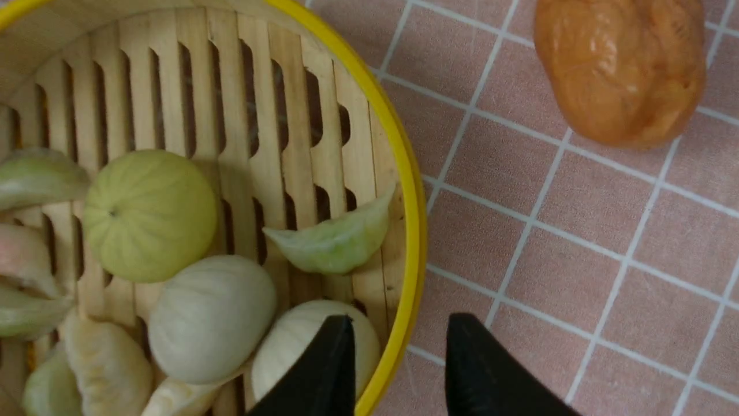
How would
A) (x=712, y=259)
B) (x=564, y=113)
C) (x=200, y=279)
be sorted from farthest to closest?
(x=712, y=259) → (x=564, y=113) → (x=200, y=279)

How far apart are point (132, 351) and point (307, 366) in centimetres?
17.4

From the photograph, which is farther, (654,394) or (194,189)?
(654,394)

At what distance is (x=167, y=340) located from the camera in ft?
0.631

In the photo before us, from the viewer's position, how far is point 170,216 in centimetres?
20.6

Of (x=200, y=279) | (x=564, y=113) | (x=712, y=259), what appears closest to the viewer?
(x=200, y=279)

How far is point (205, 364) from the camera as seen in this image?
0.192m

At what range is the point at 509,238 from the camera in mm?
253

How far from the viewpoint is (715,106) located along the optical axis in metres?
0.246

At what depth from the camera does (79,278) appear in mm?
248

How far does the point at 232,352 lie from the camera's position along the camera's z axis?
19.5cm

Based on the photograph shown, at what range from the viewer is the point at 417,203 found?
0.196 m

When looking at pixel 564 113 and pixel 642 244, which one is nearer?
pixel 564 113

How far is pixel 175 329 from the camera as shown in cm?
19.1

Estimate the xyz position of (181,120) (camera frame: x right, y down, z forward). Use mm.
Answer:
(-91, -45, 241)

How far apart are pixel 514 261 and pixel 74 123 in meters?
0.221

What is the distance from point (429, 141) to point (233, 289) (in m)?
0.119

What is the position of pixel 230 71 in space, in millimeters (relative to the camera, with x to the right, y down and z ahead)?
(-68, -67, 240)

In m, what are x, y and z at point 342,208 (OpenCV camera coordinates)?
(-0.017, -0.004, 0.232)

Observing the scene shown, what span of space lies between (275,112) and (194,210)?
2.30 inches

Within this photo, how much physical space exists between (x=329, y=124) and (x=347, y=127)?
11 mm

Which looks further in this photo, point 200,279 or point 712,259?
point 712,259

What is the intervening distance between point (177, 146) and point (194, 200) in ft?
0.141
